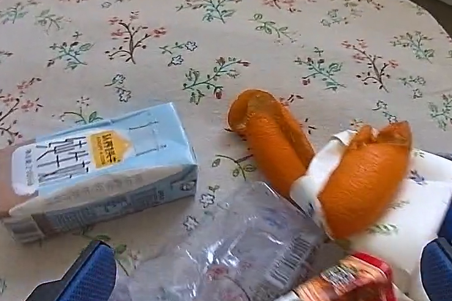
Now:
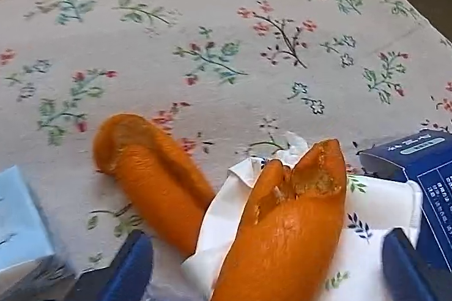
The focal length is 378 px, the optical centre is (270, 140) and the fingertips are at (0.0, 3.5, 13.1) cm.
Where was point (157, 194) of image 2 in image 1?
[275, 148]
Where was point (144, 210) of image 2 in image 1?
[261, 159]
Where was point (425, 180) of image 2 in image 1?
out of view
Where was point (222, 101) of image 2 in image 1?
[325, 101]
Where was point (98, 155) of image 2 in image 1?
[231, 115]
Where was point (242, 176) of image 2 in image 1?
[342, 139]
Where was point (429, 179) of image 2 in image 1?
out of view
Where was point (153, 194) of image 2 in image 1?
[272, 147]
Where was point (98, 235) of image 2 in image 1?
[219, 172]
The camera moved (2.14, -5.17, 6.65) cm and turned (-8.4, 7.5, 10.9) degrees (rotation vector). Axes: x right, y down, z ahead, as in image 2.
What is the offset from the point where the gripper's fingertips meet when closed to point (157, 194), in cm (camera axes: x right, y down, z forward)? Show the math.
In image 1: (275, 148)
Lens distortion: small
With the camera's turn undone = (275, 148) rotated by (8.4, -7.5, -10.9) degrees = (221, 96)
Shift in y = 96 - 194 = -98 px
Pixels from centre = 96 - 140 = -44 px
Depth = (focal length · move down - pixels from centre · move ahead) / shift = (378 · (-5.17) - (-44) · 6.65) / (-98) = (-1954.26 - (-292.6)) / (-98) = -1661.66 / (-98) = 17.0 cm
Right of the camera ≈ -5.3 cm
Down from the camera ≈ 2.5 cm
Offset = (right, down, depth) - fingertips = (-5.3, 2.5, 17.0) - (0.0, 3.5, 13.1) = (-5.3, -1.0, 3.9) cm
Is that point where the fingertips would close? no
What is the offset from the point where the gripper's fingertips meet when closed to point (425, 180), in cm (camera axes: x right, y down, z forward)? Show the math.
In image 1: out of view, so can't triangulate
Depth by eye ≈ 16.9 cm
Right of the camera ≈ 7.4 cm
Down from the camera ≈ 1.9 cm
Offset = (right, down, depth) - fingertips = (7.4, 1.9, 16.9) - (0.0, 3.5, 13.1) = (7.4, -1.6, 3.8) cm
Is that point where the fingertips would close? no
